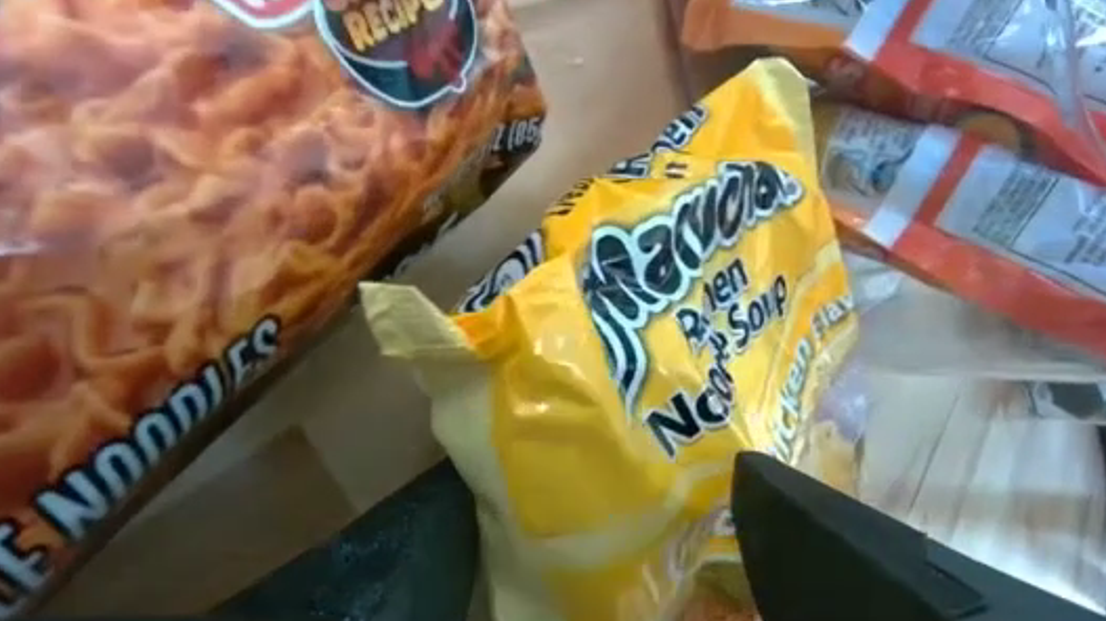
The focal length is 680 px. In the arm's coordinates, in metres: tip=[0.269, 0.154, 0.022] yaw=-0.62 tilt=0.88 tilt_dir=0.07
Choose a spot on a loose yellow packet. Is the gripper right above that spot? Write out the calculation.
Loose yellow packet: pixel (678, 376)
Where the gripper would land: (610, 480)
Gap right in the image ≈ -0.001 m
Gap up in the image ≈ 0.015 m
Image right, in the arm's axes = (cos(yaw), sin(yaw)) = (cos(-0.62), sin(-0.62)) = (0.814, -0.581)
Image up, in the arm's axes = (-sin(yaw), cos(yaw)) = (0.581, 0.814)
Move = gap right × image right + gap up × image up = -0.001 × (0.814, -0.581) + 0.015 × (0.581, 0.814) = (0.008, 0.013) m
New position = tip + move = (0.269, 0.154) + (0.008, 0.013) = (0.277, 0.167) m
Length of the move = √(0.008² + 0.013²) = 0.015 m
Lined up (within 0.02 m)? 0.015 < 0.02, so yes
